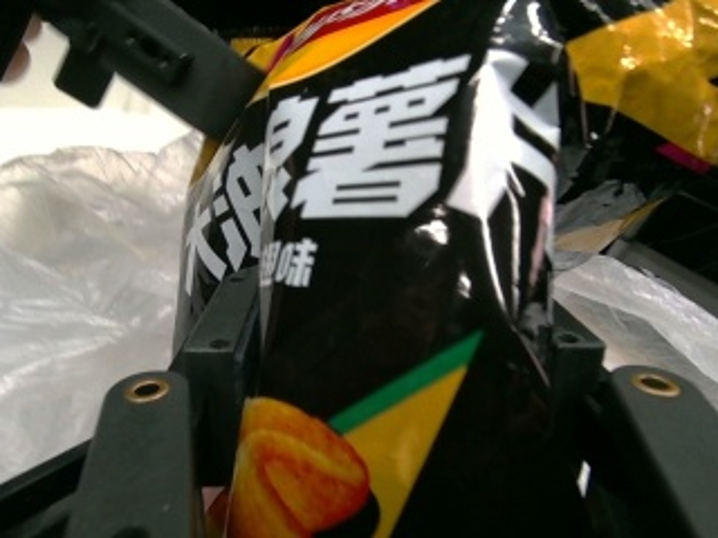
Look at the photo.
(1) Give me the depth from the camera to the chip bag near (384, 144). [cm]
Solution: 7 cm
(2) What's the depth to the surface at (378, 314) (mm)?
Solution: 67 mm
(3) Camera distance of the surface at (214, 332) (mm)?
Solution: 79 mm
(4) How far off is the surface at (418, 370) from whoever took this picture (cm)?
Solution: 7 cm
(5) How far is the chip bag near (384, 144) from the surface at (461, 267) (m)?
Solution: 0.02 m
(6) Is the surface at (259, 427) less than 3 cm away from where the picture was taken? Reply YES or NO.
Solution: NO
